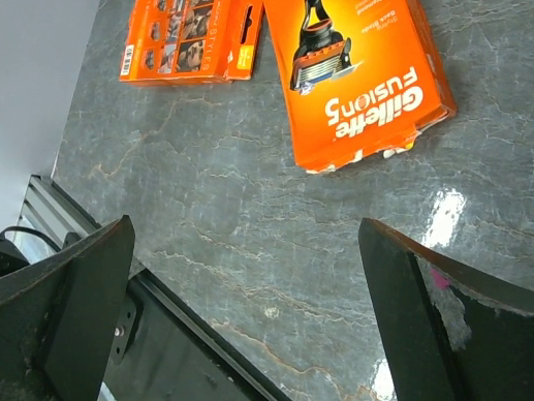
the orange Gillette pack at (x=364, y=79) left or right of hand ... right
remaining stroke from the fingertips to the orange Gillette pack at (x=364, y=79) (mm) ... 126
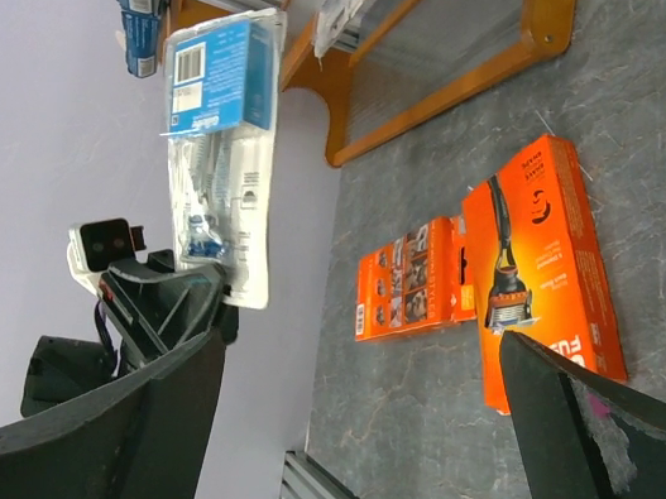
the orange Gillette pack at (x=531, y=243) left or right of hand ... right
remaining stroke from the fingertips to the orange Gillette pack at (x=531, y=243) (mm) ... 157
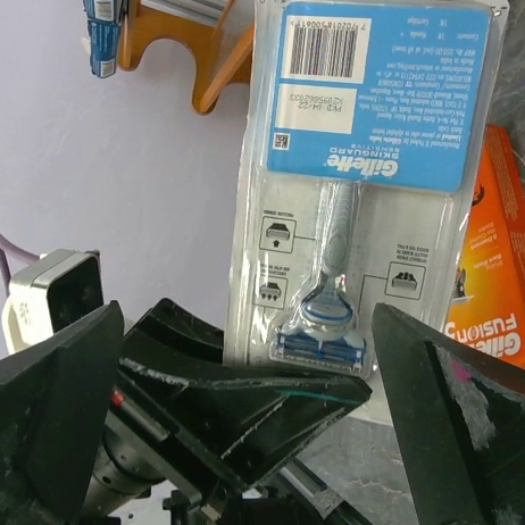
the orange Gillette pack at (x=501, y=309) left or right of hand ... right
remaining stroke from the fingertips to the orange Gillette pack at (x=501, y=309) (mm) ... 74
